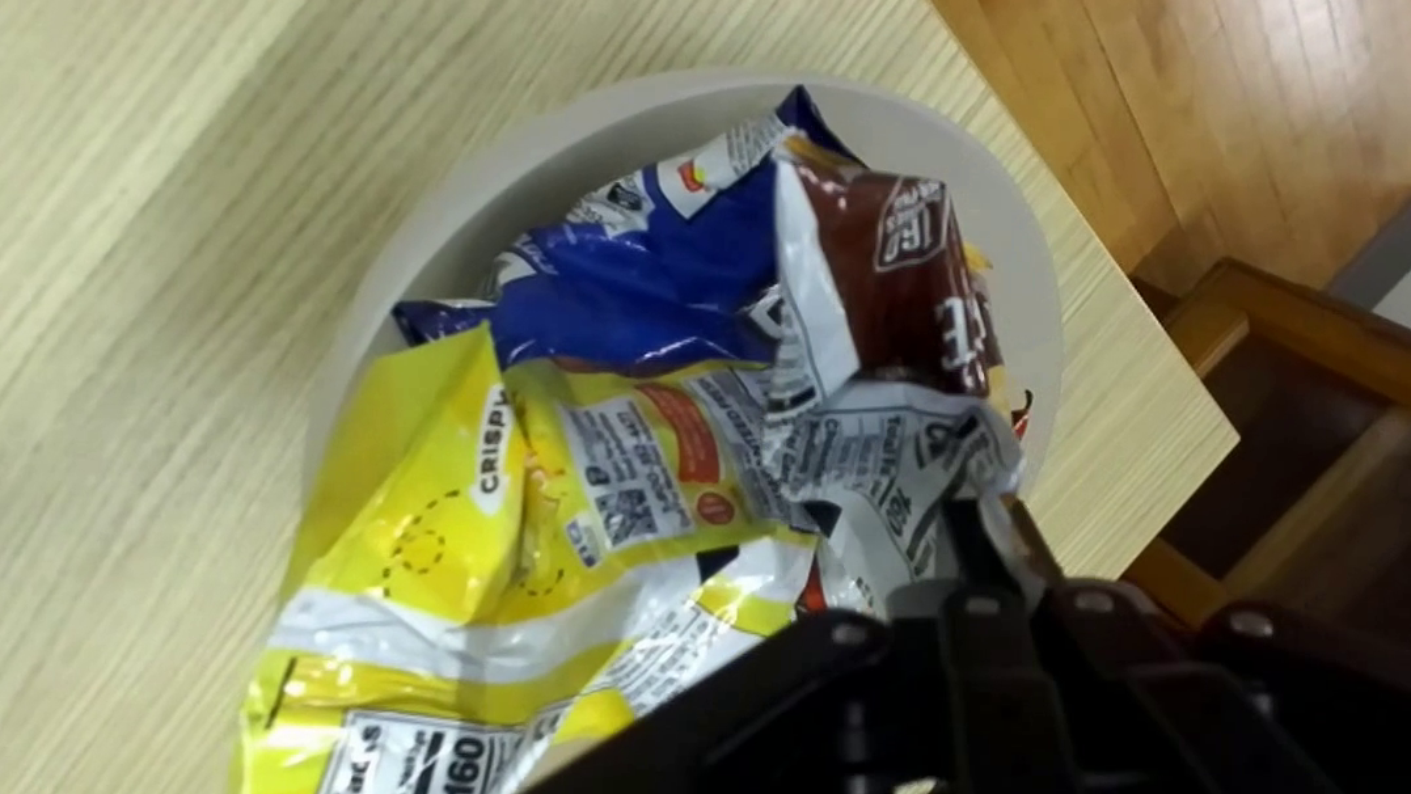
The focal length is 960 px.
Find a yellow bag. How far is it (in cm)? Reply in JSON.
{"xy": [519, 598], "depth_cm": 17.8}
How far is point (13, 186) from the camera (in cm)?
21.2
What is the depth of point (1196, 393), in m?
0.459
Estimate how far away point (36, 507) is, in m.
0.249
